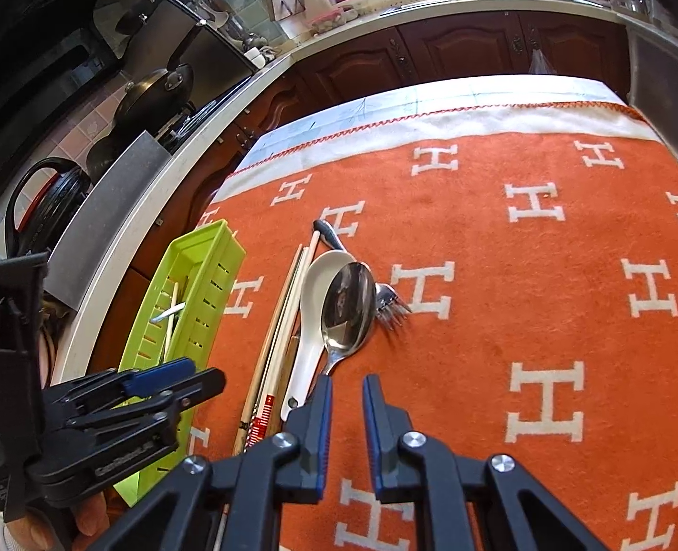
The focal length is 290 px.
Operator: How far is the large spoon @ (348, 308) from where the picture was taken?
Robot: 18.8cm.
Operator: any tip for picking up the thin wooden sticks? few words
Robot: Grip near the middle, close gently
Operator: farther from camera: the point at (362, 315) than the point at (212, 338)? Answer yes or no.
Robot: No.
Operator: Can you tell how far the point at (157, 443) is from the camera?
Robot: 9.8cm.
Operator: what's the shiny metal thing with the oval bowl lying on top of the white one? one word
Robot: Spoon
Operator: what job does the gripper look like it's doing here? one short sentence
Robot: It seems to be sorting utensils into a holder.
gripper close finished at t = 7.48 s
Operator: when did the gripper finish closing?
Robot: At 7.48 s
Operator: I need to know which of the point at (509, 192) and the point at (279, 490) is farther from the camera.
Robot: The point at (509, 192).
